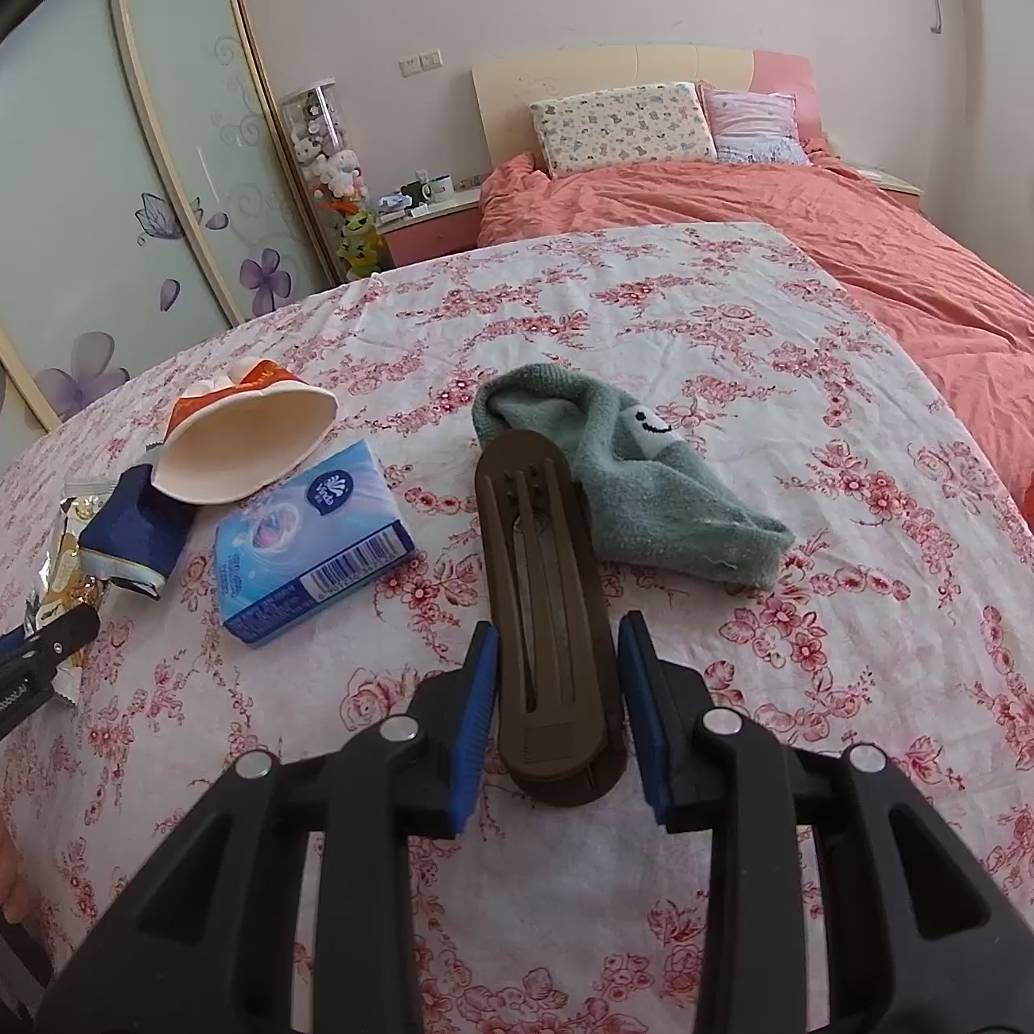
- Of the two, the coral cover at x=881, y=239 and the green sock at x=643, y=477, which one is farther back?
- the coral cover
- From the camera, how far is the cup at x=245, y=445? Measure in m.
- approx. 0.181 m
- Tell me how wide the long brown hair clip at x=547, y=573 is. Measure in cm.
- approx. 2.8 cm
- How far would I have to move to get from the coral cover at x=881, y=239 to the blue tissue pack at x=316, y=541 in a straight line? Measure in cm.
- approx. 141.6 cm
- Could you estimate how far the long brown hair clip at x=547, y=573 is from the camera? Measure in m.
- approx. 0.127 m
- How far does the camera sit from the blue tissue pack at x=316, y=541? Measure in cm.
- approx. 14.4 cm
